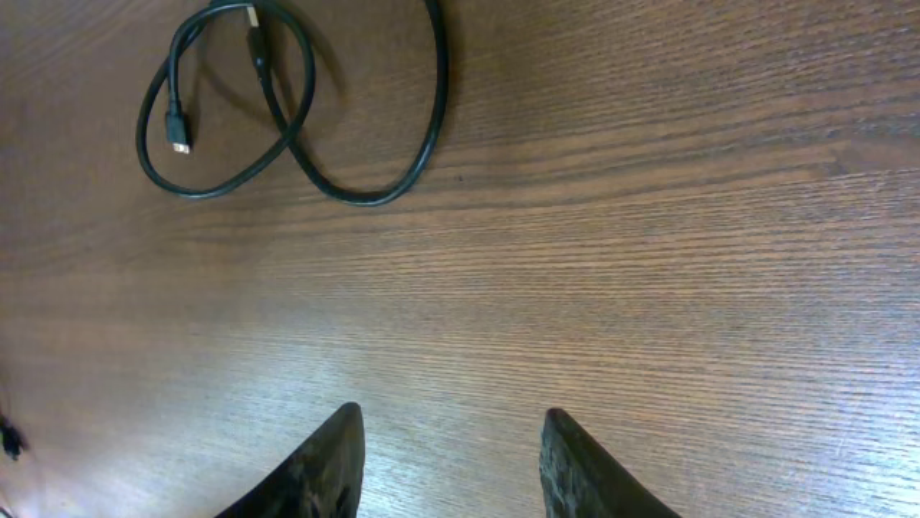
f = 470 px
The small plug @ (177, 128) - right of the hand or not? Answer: No.
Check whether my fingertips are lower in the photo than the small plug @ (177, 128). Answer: Yes.
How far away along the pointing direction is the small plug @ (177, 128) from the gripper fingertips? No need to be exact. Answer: 25 centimeters.
